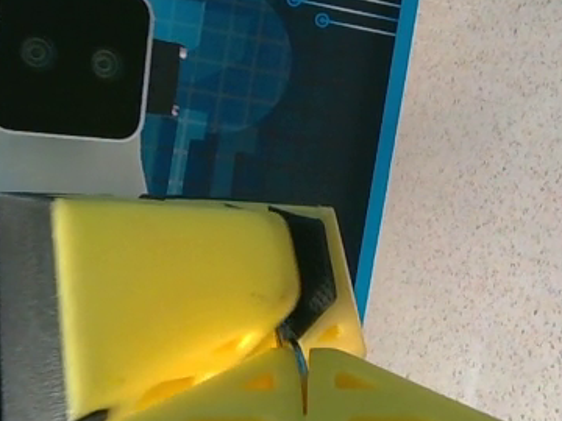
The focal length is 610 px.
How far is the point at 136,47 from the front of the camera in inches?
6.56

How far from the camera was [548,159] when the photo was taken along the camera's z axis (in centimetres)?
40.7

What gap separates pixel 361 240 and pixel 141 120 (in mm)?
636

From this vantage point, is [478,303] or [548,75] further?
[478,303]

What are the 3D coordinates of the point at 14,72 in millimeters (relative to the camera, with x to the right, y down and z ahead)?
(-66, -34, 149)

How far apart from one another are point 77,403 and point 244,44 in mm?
676

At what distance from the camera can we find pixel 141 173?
0.581ft

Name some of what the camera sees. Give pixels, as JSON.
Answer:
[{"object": "key", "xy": [295, 343]}]

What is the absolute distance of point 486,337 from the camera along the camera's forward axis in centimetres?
45.9

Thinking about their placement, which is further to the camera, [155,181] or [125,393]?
[155,181]

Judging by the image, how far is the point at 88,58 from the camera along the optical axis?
0.523 feet

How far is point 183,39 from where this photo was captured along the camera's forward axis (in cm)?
71.3

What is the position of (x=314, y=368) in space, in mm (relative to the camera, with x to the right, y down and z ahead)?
(5, 21, 84)

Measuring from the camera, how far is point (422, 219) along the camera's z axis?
59.6 centimetres

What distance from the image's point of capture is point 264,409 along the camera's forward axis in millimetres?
74

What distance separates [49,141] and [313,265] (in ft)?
0.308

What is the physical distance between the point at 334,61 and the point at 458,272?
34.4 cm

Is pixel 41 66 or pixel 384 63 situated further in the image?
pixel 384 63
